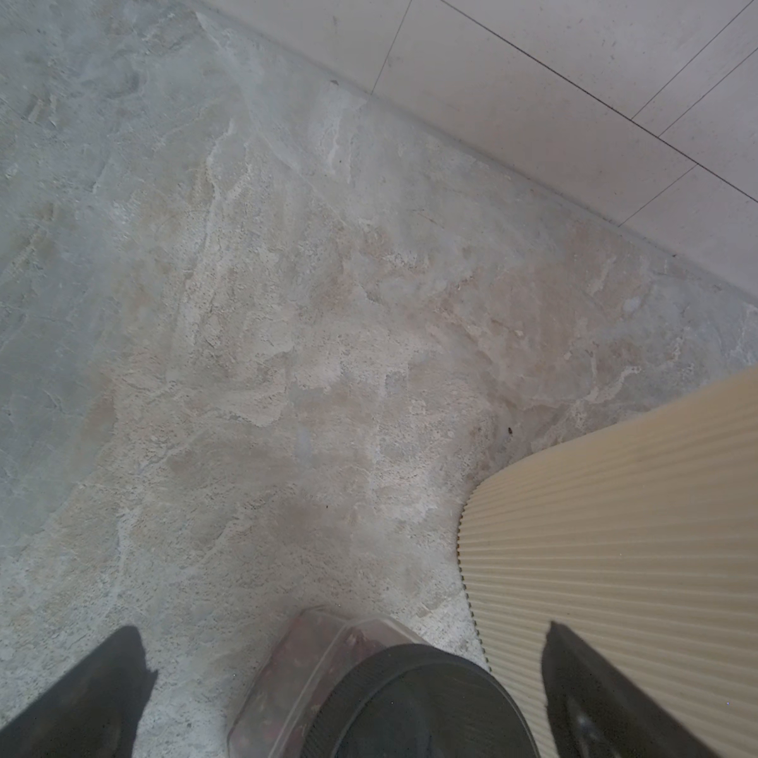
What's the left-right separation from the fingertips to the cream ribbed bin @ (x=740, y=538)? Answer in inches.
4.9 inches to the right
